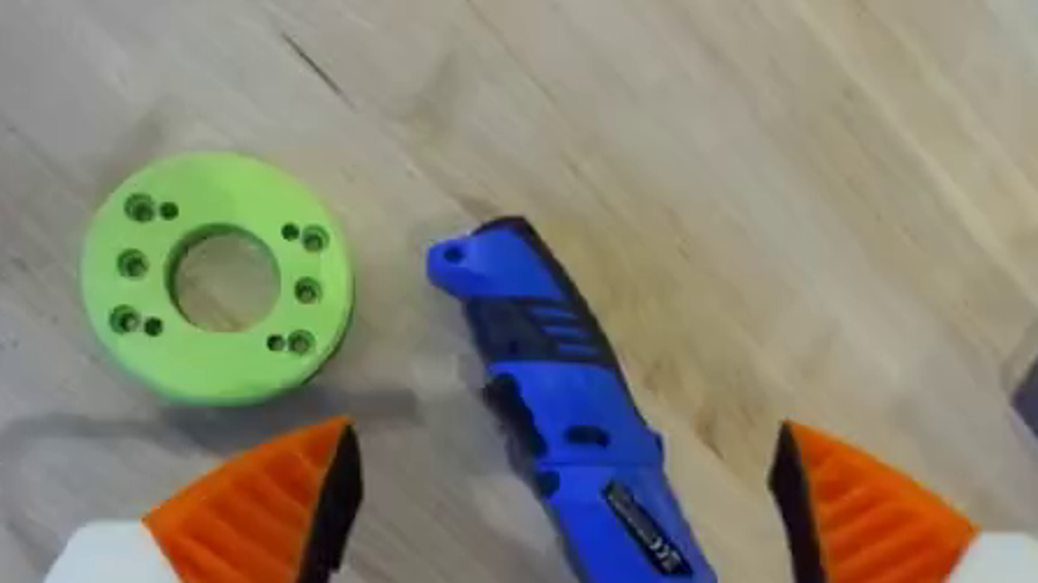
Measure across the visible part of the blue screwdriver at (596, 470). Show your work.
Actual span ≈ 5.2 cm
Edge pixels: (540, 501), (661, 436)
Span in the image = sqrt((661 - 540)^2 + (501 - 436)^2) = 137 px
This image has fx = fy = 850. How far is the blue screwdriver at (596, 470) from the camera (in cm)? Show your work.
Depth = focal length * actual span / span in the image = 850 * 5.2 / 137 = 32.3 cm
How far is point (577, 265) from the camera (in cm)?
36.1
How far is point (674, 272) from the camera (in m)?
0.377
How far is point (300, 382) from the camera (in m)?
0.307
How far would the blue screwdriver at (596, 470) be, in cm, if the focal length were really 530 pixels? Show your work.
Depth = focal length * actual span / span in the image = 530 * 5.2 / 137 = 20.1 cm
